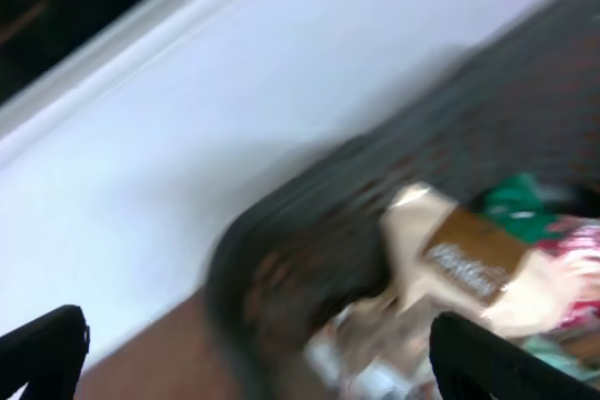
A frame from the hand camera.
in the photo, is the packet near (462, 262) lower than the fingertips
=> no
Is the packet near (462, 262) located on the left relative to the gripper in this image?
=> no
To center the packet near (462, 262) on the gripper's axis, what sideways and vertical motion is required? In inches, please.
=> 7.3 in right, then 4.8 in down
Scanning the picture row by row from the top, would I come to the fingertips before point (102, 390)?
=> yes
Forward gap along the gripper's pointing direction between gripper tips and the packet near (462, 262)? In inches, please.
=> 7.8 in
